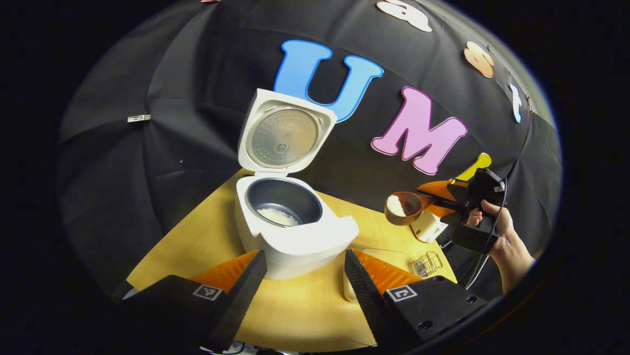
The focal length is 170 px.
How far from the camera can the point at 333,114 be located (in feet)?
1.448

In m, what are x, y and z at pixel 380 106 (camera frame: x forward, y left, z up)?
(0.494, -0.222, 0.267)

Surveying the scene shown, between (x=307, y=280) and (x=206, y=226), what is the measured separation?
0.317 meters

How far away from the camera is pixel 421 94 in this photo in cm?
43.4

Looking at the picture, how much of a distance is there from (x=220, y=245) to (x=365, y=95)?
0.653 metres

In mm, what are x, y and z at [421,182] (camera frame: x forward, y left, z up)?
(671, -491, -27)

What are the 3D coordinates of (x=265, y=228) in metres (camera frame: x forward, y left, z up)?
(0.307, 0.096, -0.112)

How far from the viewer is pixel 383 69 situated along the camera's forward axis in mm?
407

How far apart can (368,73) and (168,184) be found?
92.3cm

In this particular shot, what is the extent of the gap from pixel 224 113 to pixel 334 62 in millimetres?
453

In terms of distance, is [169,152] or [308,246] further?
[169,152]

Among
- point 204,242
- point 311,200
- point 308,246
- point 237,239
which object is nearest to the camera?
point 308,246

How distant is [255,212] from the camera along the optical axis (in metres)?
0.331

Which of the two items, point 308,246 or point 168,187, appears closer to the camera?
point 308,246

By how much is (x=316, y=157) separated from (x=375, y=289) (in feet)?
1.991

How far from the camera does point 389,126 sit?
21.06 inches

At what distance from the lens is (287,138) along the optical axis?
0.435 metres

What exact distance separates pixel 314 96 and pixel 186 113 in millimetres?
513

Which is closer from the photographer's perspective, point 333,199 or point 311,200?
point 311,200

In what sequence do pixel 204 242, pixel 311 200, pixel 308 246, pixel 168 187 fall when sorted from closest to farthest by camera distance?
pixel 308 246 < pixel 204 242 < pixel 311 200 < pixel 168 187

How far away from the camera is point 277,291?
0.300 metres

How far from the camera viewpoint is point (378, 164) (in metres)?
0.644

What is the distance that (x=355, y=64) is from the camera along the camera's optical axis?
0.409 m
